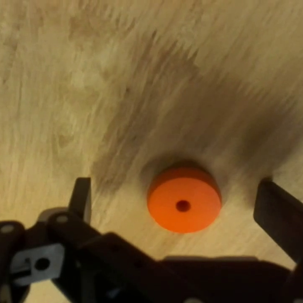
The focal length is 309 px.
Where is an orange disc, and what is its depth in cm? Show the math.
Location: (172, 208)
Endpoints: (149, 213), (217, 186)
Size in pixels = sqrt((217 - 149)^2 + (213 - 186)^2) = 73 px
Real size ≈ 3.6 cm
Depth = focal length * real size / size in pixels = 309 * 3.6 / 73 = 15.2 cm
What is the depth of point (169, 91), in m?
0.138
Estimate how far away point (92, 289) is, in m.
0.098
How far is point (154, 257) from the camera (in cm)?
18.9
